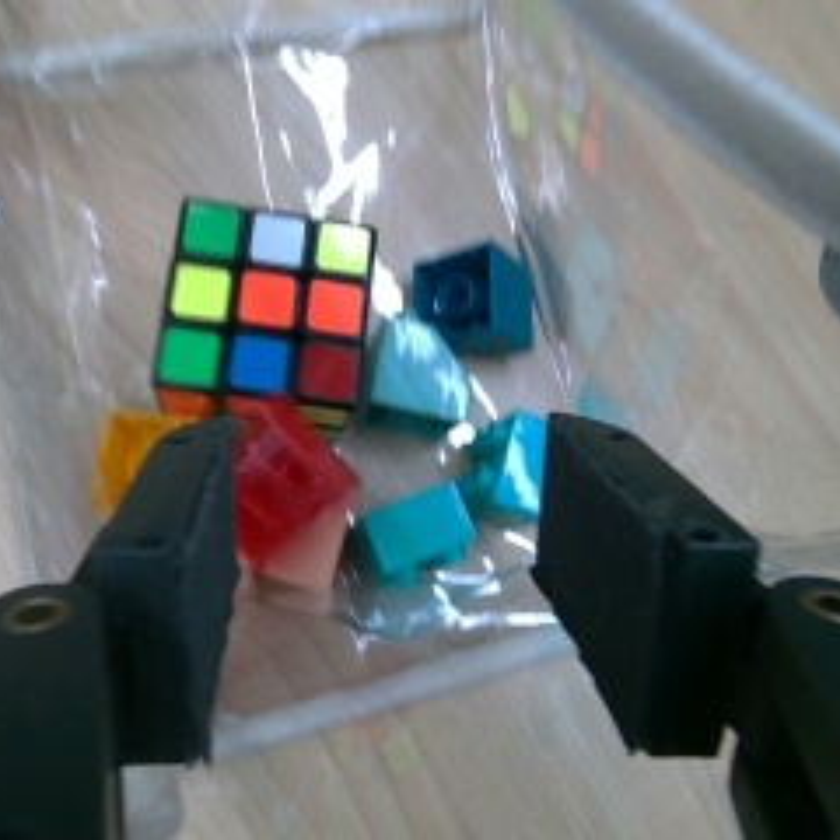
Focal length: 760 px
<question>If the dark blue brick at <474, 299> is going to bump into the red brick at <292, 498> by moving sideways, it has to move which way in the picture, right or left? Return JSON.</question>
<answer>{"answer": "left"}</answer>
<question>If a cursor moved straight across the picture from left to right, would it pass the red brick at <292, 498> before the dark blue brick at <474, 299>? Return JSON.</question>
<answer>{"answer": "yes"}</answer>
<question>If a horizontal line swept up the image from its bottom edge, which would it touch first, the red brick at <292, 498> or the dark blue brick at <474, 299>? Return JSON.</question>
<answer>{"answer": "the red brick"}</answer>
